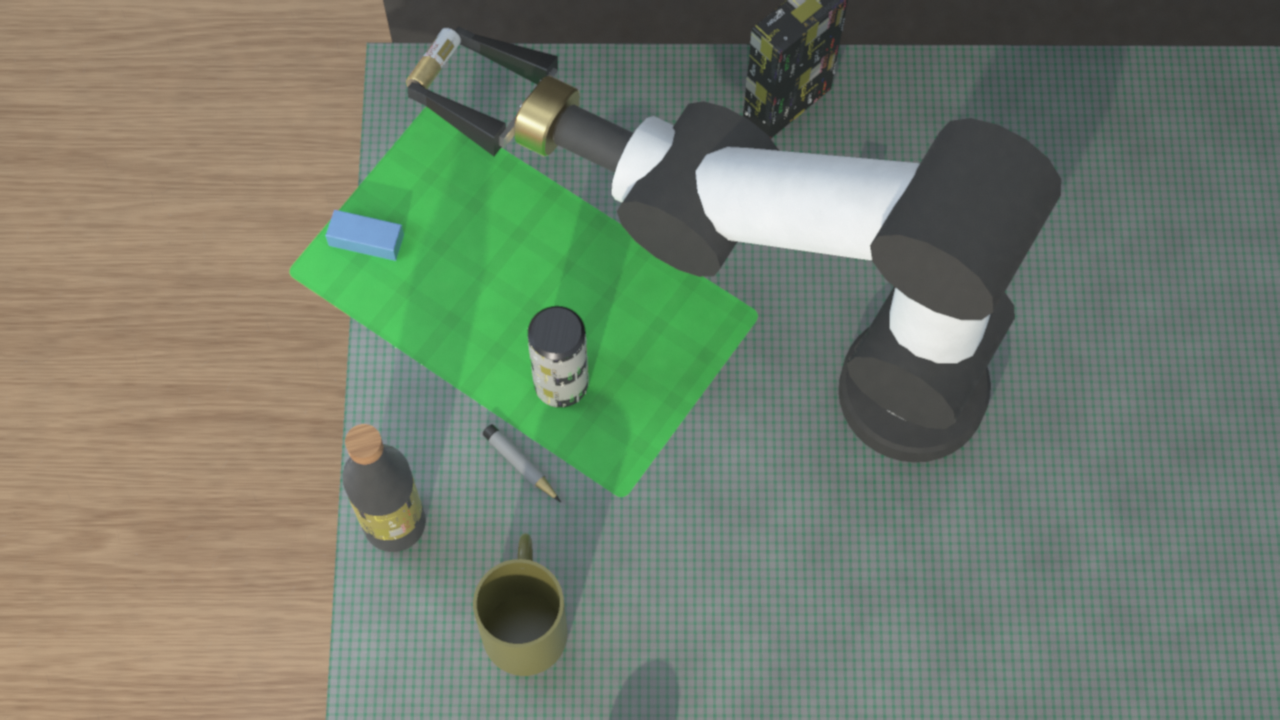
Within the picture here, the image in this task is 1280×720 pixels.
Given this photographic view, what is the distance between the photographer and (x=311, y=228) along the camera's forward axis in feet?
8.875

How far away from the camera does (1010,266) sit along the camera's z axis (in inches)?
60.04

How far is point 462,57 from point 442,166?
0.127 meters

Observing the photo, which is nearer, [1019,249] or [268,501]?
[1019,249]

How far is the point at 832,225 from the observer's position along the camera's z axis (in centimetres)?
162.4

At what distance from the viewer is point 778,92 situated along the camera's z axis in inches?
75.94

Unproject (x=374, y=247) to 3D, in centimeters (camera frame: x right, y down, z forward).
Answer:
(-26.1, -11.1, 194.6)

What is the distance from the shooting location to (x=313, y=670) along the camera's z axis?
2.481 meters

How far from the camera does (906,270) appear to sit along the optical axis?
1.557 meters

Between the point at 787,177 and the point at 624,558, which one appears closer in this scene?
the point at 787,177

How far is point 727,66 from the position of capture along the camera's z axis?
2.048 metres

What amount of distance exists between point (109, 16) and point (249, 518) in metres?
0.788

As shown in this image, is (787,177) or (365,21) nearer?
(787,177)

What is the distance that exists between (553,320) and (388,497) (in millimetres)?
223

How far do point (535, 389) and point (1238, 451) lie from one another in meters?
0.676

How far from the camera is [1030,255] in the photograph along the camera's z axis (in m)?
1.970

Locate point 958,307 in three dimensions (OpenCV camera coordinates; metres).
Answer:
(0.251, -0.041, 1.562)
